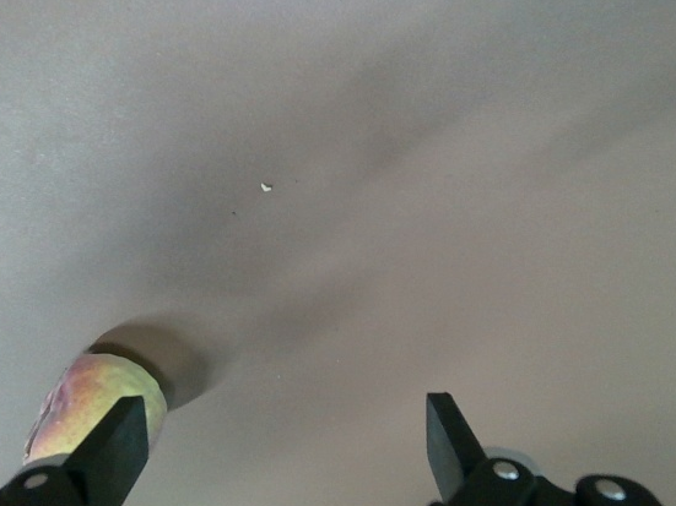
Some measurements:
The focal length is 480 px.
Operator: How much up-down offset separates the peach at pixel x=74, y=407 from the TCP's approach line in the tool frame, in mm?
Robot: 45 mm down
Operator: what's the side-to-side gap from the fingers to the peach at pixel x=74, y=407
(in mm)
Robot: 119 mm to the left
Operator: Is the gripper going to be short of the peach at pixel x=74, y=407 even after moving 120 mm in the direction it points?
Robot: Nope
